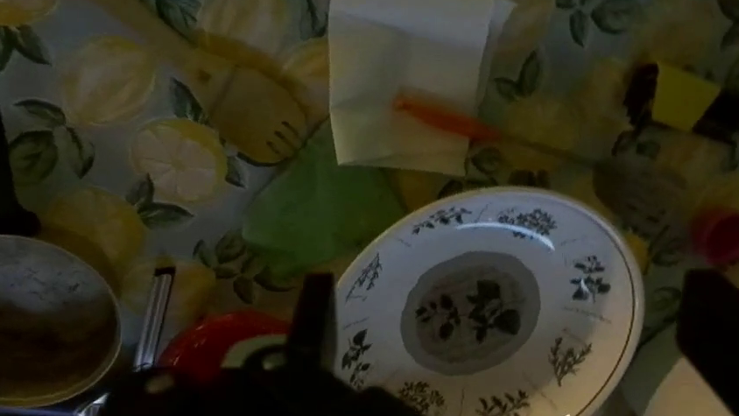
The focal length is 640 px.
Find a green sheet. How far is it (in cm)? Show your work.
Location: (321, 212)
Edge pixels: (283, 254), (365, 167)
Apparent span = sqrt((365 - 283)**2 + (254 - 167)**2) = 120 px
Actual span ~ 11.2 cm
Distance = focal length * actual span / apparent span = 640 * 11.2 / 120 = 59.7 cm
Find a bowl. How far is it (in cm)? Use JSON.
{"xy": [212, 342], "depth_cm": 57.5}
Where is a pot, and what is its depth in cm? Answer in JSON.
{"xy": [10, 325], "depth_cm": 58.0}
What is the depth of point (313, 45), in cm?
53.2
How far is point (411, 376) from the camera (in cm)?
68.2
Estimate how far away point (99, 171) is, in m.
0.540
